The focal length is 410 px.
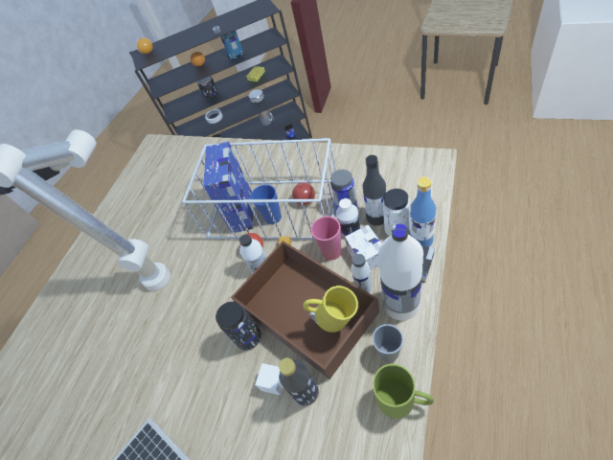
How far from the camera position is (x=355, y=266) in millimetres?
948

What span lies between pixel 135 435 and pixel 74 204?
1.773ft

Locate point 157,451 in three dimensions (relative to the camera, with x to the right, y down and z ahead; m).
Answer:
(-0.325, 0.484, 0.900)

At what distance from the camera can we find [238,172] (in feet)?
3.888

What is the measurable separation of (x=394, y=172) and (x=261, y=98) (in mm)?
1394

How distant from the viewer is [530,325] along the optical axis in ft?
5.593

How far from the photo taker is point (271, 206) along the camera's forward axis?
1153 mm

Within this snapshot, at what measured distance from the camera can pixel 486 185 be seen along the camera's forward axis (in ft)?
7.062

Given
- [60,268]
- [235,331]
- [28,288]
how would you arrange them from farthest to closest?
[28,288] → [60,268] → [235,331]

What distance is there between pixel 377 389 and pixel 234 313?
1.155 feet

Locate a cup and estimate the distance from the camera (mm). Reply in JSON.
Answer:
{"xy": [262, 209], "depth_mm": 1155}

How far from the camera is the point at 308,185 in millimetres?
1210

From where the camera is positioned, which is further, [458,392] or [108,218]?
[458,392]

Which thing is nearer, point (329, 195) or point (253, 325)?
point (253, 325)

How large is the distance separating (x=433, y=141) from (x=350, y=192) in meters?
1.495

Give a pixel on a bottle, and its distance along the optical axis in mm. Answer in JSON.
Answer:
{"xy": [251, 252], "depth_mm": 1043}

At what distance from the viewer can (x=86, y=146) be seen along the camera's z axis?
953 mm

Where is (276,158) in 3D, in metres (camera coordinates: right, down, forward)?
(-0.102, -0.240, 1.389)

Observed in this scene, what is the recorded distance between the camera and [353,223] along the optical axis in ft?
3.578
